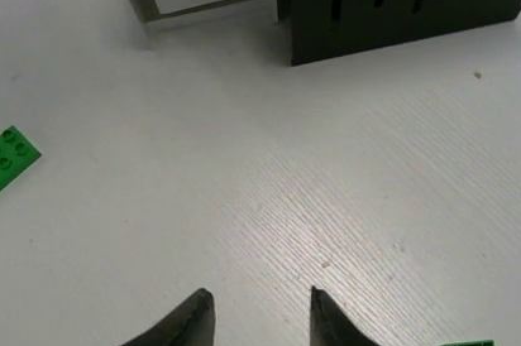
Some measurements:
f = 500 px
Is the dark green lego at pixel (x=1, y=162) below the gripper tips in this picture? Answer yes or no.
No.
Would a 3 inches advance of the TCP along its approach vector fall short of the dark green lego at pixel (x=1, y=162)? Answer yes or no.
Yes.
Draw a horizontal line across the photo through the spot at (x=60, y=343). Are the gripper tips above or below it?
The gripper tips appear above the spot at (x=60, y=343) in the photo.
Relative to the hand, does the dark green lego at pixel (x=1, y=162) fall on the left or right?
Looks like left.
